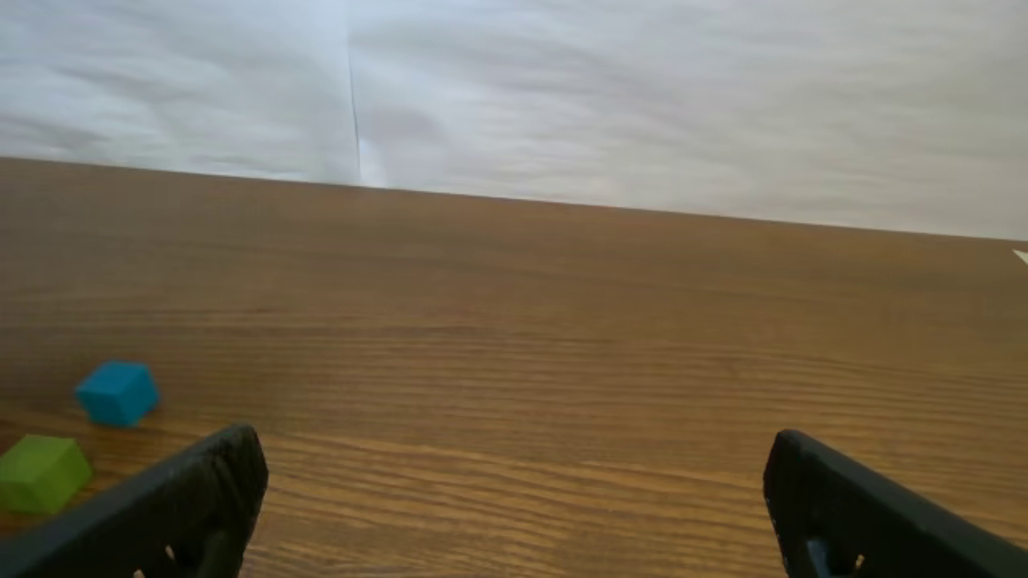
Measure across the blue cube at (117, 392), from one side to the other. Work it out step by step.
True size ≈ 3.9 cm
Opposite edges: (117, 362), (117, 426)
Apparent size = 426 − 362 = 64 px
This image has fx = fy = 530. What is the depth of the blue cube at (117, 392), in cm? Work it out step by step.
Distance = focal length × true size / apparent size = 530 × 3.9 / 64 = 32.3 cm
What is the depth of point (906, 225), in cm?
60.8
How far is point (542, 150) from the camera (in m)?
0.604
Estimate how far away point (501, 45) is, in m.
0.548
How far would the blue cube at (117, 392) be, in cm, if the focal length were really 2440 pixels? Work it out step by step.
Distance = focal length × true size / apparent size = 2440 × 3.9 / 64 = 148.7 cm
